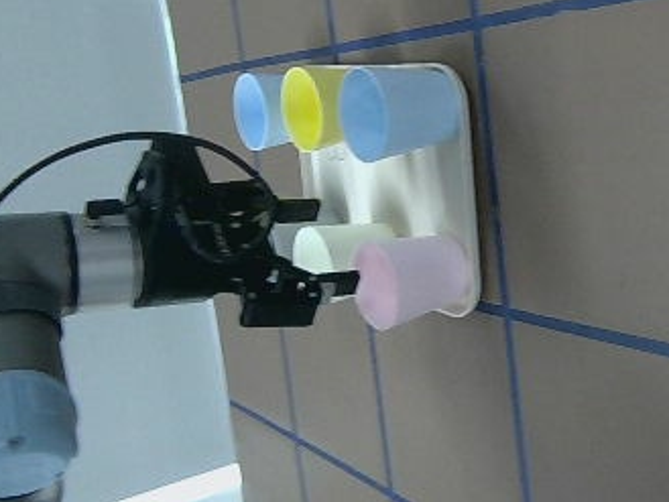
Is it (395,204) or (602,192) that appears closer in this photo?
(602,192)

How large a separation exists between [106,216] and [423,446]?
1.361 ft

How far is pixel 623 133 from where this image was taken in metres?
0.619

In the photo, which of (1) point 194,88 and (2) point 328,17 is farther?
(1) point 194,88

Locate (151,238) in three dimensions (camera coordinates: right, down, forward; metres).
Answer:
(-0.129, -0.009, 0.693)

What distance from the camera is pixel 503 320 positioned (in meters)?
0.786

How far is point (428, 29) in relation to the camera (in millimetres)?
801

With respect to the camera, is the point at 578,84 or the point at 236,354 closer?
the point at 578,84

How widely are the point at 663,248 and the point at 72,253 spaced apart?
40.4 centimetres

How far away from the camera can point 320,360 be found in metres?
1.129

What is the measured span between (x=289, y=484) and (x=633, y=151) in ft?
2.679

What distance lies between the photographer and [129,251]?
2.283ft

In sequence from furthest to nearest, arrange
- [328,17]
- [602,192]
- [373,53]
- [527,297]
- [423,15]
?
[328,17], [373,53], [423,15], [527,297], [602,192]

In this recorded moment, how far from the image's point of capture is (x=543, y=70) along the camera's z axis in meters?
0.679

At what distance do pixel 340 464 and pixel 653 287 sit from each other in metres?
0.597

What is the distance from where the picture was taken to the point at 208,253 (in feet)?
2.306

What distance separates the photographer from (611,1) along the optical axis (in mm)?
605

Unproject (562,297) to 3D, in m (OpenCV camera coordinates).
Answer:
(0.174, 0.036, 0.712)

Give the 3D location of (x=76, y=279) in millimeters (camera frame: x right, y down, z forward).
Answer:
(-177, 19, 681)

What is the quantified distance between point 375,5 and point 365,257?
0.244 m

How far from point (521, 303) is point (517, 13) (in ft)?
0.760

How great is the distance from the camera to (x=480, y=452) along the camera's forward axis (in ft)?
2.807

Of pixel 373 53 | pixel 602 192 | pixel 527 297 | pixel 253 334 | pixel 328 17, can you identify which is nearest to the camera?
pixel 602 192
